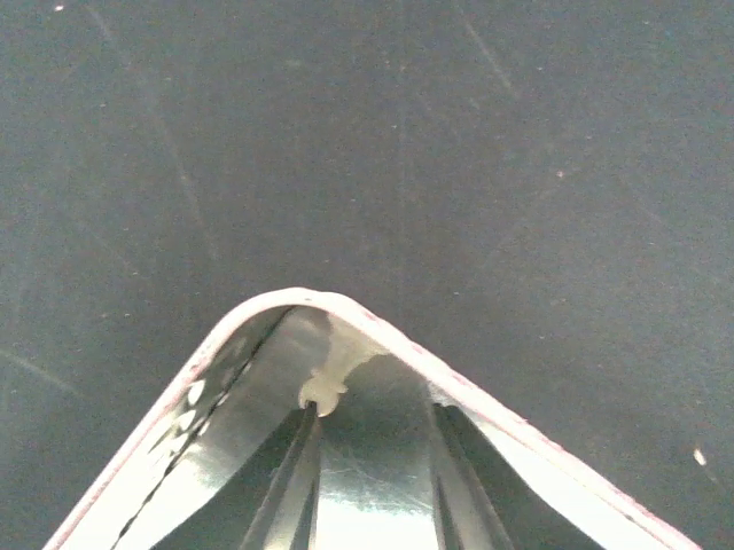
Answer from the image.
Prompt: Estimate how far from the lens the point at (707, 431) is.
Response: 0.107 m

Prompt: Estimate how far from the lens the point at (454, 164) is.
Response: 0.112 m

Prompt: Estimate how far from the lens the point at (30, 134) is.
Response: 0.115 m

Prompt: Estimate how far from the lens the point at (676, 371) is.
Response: 0.108 m

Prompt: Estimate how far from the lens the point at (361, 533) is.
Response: 0.104 m

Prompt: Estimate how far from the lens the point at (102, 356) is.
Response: 0.110 m

